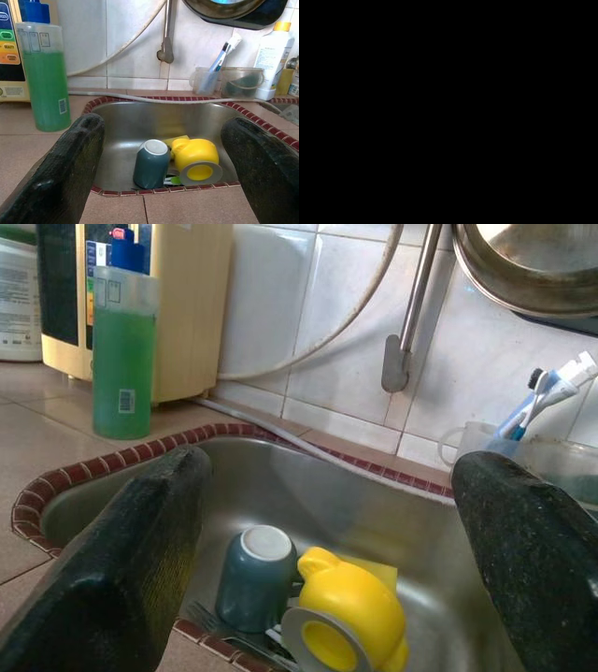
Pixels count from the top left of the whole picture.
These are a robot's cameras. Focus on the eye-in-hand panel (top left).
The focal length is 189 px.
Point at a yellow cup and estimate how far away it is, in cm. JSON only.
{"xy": [196, 158], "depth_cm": 41.3}
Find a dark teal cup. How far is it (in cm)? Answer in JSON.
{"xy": [150, 163], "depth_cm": 40.2}
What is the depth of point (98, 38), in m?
0.511
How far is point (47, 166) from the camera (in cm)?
6.0
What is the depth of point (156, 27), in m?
0.529
